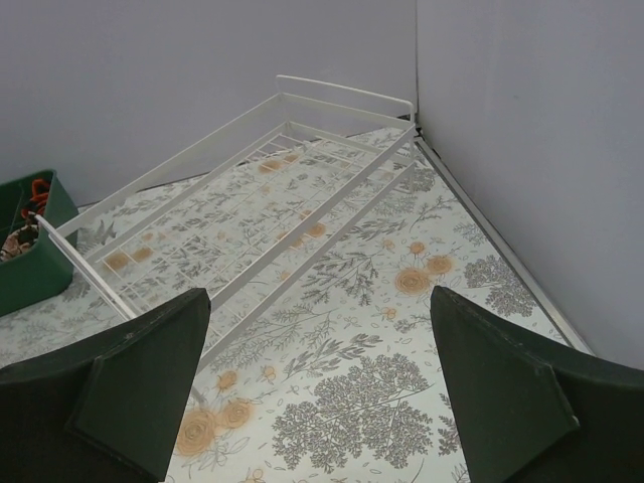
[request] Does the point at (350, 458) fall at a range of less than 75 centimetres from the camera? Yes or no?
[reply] yes
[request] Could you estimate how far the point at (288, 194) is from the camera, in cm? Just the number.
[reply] 62.5
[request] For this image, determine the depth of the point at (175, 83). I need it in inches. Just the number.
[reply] 24.9
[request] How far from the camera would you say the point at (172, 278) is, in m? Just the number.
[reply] 0.535
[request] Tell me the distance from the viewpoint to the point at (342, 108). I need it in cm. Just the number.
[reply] 70.0
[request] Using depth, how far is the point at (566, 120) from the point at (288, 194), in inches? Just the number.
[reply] 15.1
